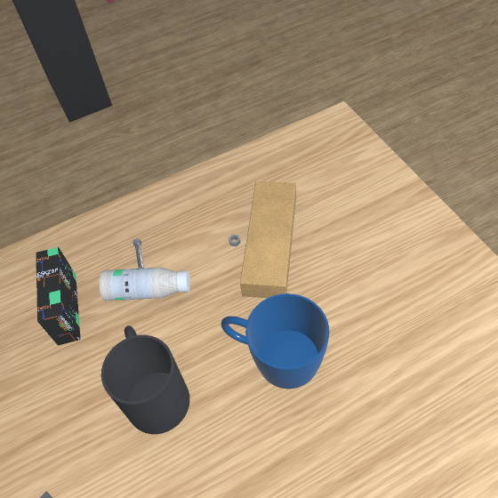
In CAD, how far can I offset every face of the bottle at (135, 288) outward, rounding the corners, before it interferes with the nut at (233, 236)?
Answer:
approximately 8.1 centimeters
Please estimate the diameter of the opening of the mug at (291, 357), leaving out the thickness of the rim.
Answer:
approximately 9.3 centimeters
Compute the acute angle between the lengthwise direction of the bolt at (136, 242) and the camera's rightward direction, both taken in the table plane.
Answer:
approximately 76 degrees
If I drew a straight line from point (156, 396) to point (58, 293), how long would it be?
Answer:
approximately 21.9 centimeters
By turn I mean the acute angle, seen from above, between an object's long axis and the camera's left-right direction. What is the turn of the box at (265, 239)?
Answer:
approximately 83 degrees
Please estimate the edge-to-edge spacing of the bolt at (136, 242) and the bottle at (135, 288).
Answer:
approximately 1.5 centimeters
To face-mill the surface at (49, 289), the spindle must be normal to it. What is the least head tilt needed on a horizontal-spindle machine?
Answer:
approximately 90 degrees
